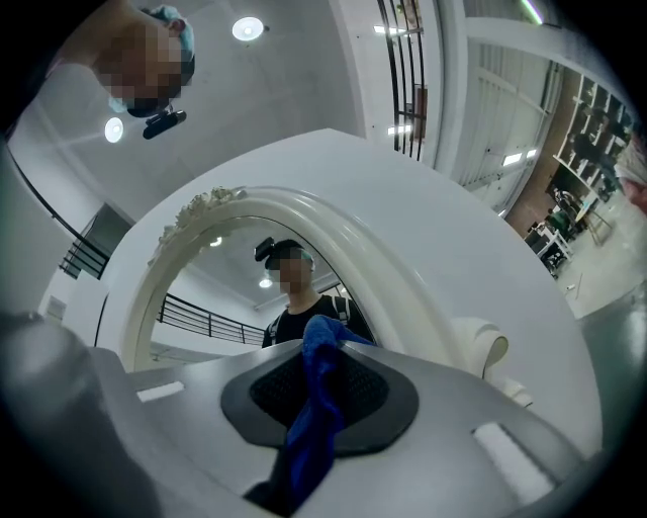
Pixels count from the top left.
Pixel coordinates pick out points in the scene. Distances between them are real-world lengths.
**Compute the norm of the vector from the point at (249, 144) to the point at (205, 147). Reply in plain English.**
Straight line: 1.02 m.

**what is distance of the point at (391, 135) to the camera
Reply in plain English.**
It's 3.59 m away.

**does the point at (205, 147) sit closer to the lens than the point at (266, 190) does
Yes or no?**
No.

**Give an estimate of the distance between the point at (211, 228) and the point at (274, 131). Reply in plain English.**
Straight line: 3.99 m.

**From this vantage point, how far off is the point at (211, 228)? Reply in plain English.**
I'd say 0.29 m.

